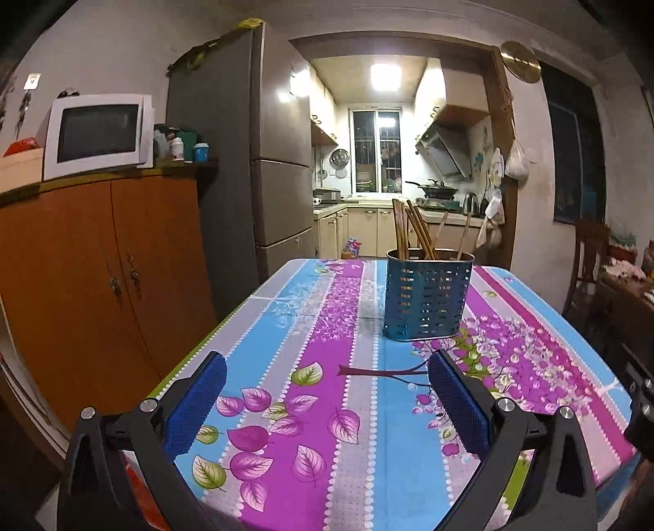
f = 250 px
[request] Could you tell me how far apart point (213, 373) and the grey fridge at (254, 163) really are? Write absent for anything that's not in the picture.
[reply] About 96.1 cm.
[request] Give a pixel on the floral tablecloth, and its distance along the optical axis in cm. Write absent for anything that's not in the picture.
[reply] (286, 409), 27.9 cm
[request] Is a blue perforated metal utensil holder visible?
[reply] Yes.
